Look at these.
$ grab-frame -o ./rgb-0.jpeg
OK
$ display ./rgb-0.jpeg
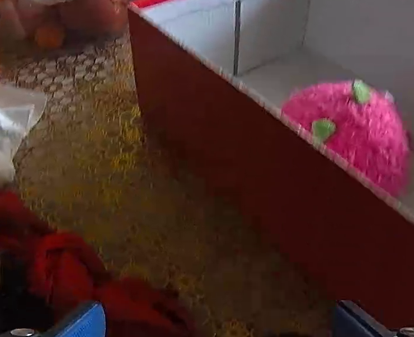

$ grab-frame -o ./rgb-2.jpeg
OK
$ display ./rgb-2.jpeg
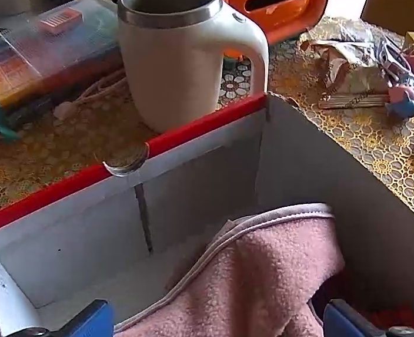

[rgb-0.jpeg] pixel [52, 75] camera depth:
0.43 metres
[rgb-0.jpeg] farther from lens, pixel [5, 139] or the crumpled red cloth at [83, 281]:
pixel [5, 139]
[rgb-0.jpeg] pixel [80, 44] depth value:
0.47 metres
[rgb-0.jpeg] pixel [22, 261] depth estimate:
0.24 metres
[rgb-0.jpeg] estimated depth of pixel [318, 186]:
0.21 metres
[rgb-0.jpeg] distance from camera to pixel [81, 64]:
0.45 metres
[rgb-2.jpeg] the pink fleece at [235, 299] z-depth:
0.21 metres
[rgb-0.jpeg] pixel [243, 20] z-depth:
0.37 metres
